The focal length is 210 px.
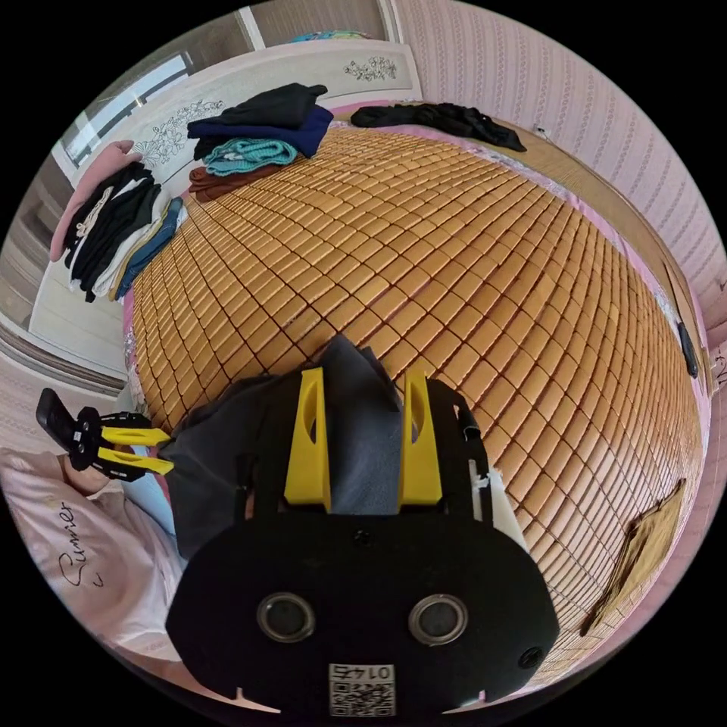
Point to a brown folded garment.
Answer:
(644, 545)

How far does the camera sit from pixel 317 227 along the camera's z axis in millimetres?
243

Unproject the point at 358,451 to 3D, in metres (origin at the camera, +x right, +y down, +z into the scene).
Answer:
(-0.005, 0.060, 0.149)

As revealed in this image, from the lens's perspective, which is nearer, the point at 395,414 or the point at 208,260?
the point at 395,414

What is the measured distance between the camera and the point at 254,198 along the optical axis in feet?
0.995

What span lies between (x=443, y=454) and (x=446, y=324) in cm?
14.7

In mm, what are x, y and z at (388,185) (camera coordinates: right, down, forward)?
(37, -288, 258)

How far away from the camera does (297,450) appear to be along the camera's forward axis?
71mm

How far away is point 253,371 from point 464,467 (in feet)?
0.635

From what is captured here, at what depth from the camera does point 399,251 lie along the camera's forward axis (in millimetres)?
214

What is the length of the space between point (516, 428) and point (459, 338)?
3.80 inches

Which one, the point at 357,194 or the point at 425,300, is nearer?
the point at 425,300

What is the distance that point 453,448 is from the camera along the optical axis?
7.1 cm

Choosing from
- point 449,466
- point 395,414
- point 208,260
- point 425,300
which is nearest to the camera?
point 449,466

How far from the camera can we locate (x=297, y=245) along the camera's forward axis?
0.236 m

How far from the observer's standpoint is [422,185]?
253 millimetres

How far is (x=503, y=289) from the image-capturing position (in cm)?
19.0

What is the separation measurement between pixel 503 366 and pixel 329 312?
0.173 meters
